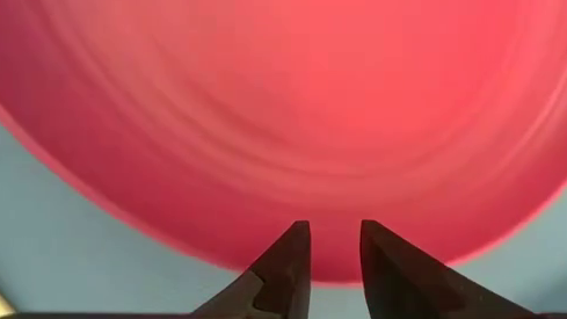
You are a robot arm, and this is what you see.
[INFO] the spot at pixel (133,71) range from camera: 119 mm.
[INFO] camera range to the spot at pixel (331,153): 145 mm.
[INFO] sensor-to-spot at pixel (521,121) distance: 166 mm.
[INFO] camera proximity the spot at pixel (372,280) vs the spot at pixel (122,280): The spot at pixel (372,280).
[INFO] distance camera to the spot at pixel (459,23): 154 mm.
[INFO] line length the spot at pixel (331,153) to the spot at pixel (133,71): 75 mm.
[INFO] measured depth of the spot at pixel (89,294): 128 mm.
